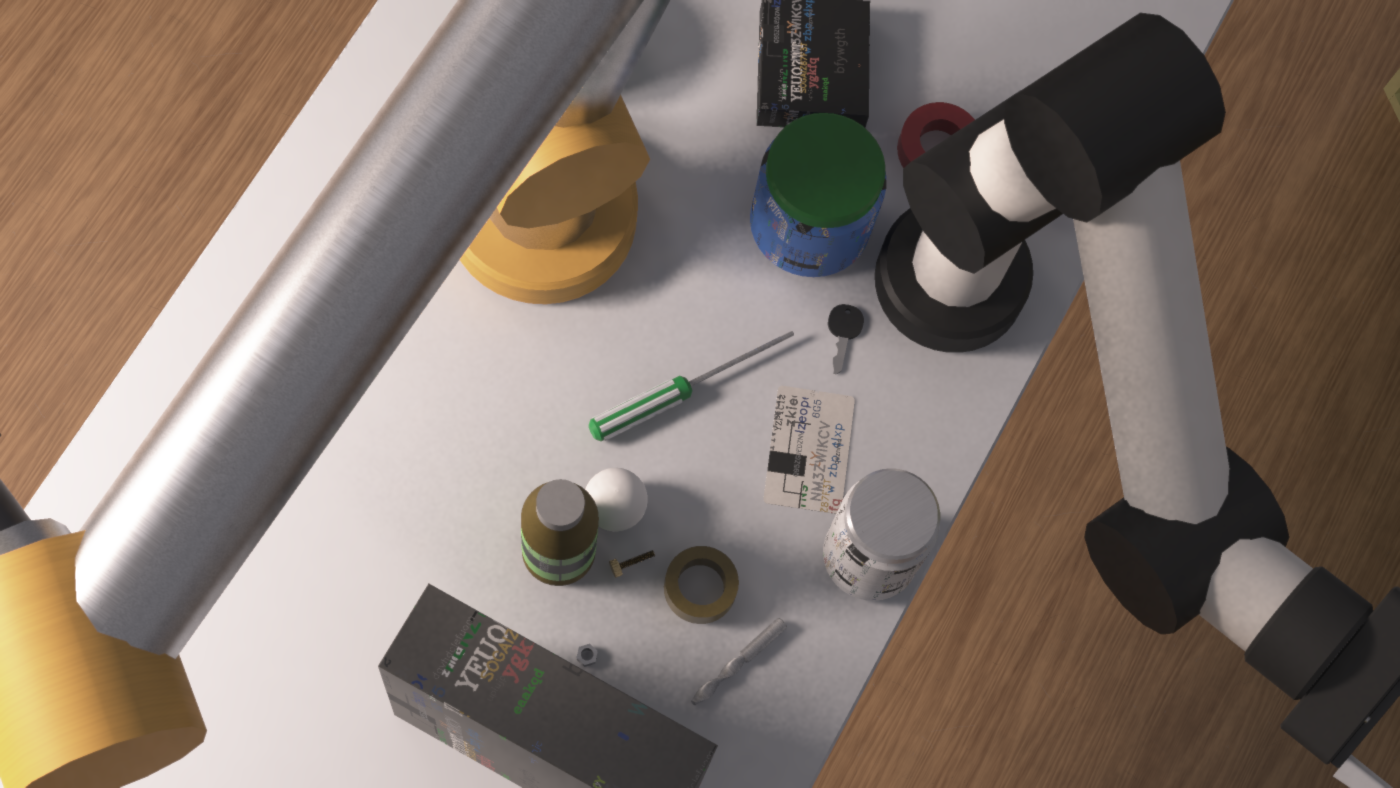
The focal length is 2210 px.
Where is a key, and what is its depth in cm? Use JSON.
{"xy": [844, 330], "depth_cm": 155.0}
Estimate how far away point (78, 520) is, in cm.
147.2
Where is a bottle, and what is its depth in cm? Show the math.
Location: (559, 532)
Edge pixels: (521, 532), (597, 532)
Size in pixels = 597 − 521 = 76 px
True size ≈ 4.8 cm
Distance = focal length × true size / size in pixels = 2210 × 4.8 / 76 = 139.6 cm
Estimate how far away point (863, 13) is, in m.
1.604
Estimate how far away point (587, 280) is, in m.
1.520
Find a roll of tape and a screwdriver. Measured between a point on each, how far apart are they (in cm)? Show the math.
Roll of tape: at (708, 560), depth ≈ 147.7 cm
Screwdriver: at (658, 399), depth ≈ 150.8 cm
Difference in the image plane ≈ 11.3 cm
Depth difference = 150.8 − 147.7 = 3.1 cm
Straight-line distance = √(difference in the image plane² + depth difference²) = √(11.3² + 3.1²) = 11.7 cm
